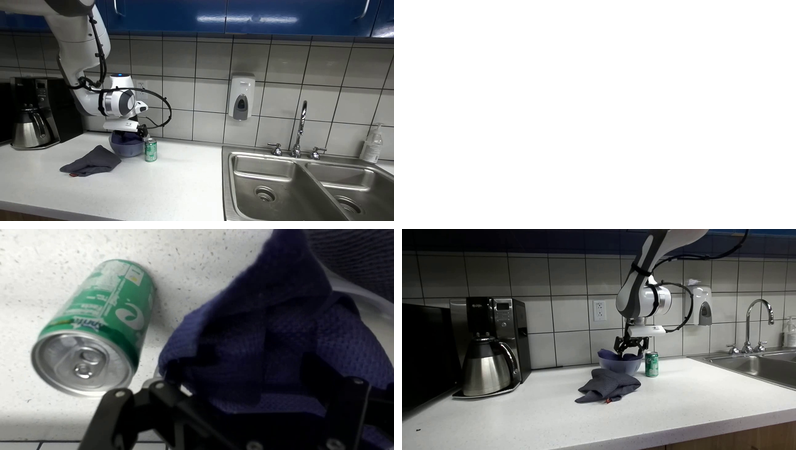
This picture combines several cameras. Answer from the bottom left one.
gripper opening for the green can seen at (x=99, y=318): 6 centimeters
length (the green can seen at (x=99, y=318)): 11 centimeters
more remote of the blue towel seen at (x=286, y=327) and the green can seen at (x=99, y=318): the blue towel
